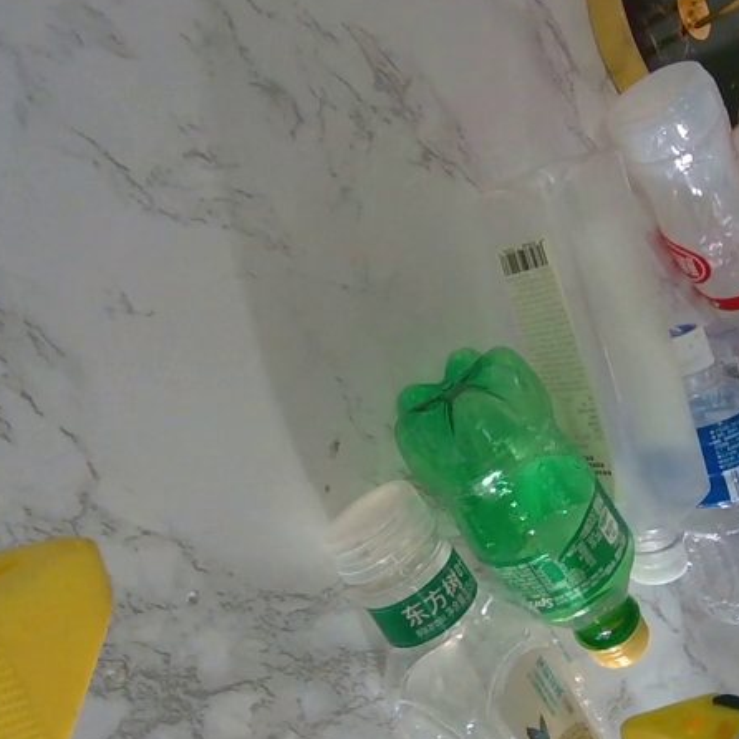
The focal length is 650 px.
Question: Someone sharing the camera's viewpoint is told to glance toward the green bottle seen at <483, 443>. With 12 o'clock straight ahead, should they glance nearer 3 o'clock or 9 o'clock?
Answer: 3 o'clock

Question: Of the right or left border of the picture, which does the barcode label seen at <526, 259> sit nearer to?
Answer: right

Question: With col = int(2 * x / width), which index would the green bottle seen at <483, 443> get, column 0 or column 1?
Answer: column 1

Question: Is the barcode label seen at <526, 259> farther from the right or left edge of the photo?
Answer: left

